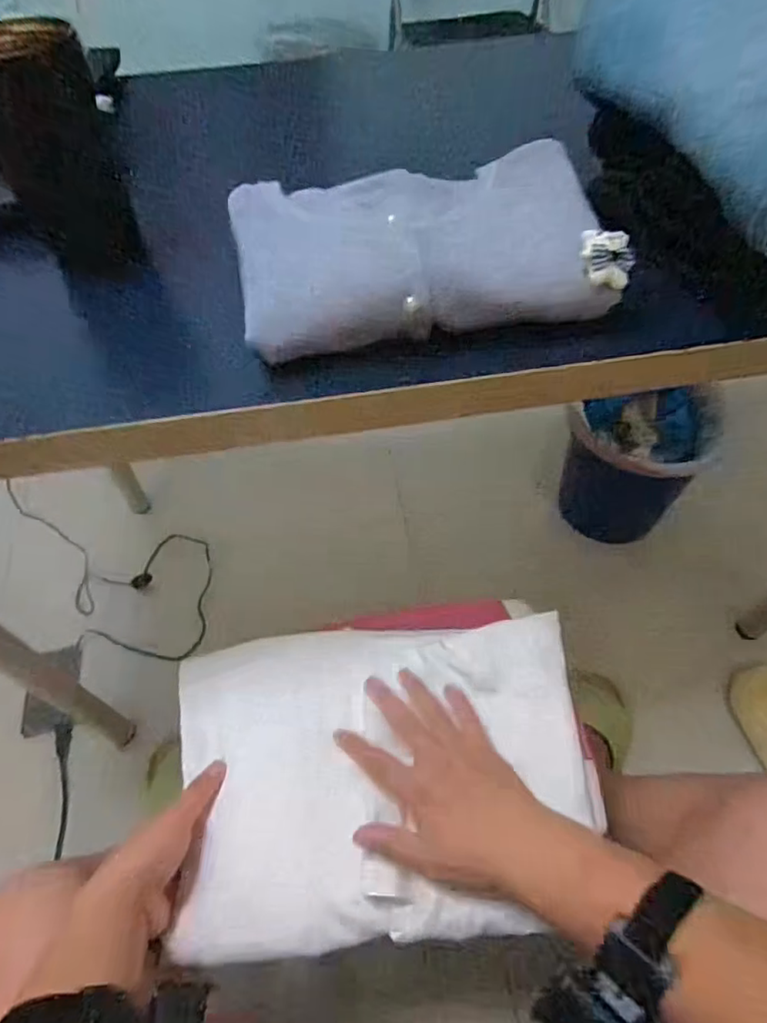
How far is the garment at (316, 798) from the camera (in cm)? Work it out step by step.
Edge pixels: (182, 786), (598, 786)
Actual span ≈ 34.1 cm
Span in the image = 598 - 182 = 416 px
Focal length ≈ 580 px
Depth = focal length · actual span / span in the image = 580 · 34.1 / 416 = 47.5 cm
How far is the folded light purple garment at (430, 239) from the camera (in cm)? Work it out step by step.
Edge pixels: (241, 290), (628, 236)
Actual span ≈ 26.5 cm
Span in the image = √((628 - 241)² + (290 - 236)²) = 391 px
Depth = focal length · actual span / span in the image = 580 · 26.5 / 391 = 39.3 cm
